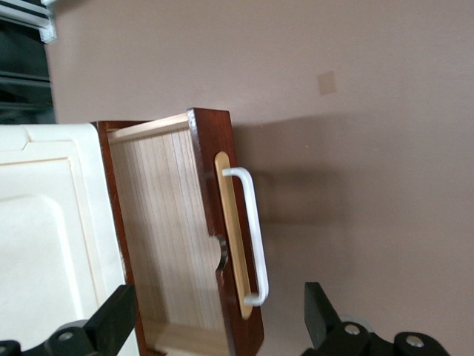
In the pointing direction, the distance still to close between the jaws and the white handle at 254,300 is 17 centimetres.
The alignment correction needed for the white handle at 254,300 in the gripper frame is 3 centimetres right and 12 centimetres down.
